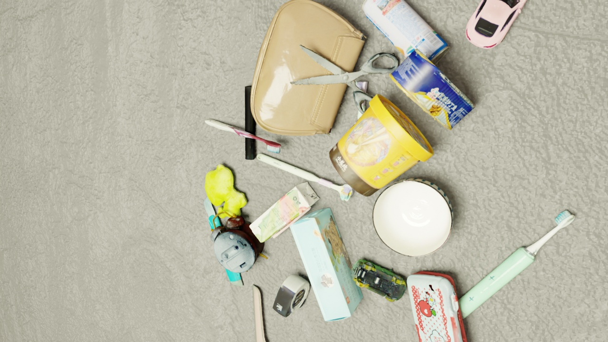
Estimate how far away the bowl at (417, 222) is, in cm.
66.4
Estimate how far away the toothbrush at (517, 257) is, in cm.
64.0
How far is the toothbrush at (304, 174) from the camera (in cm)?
74.9
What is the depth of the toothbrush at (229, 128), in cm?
77.4
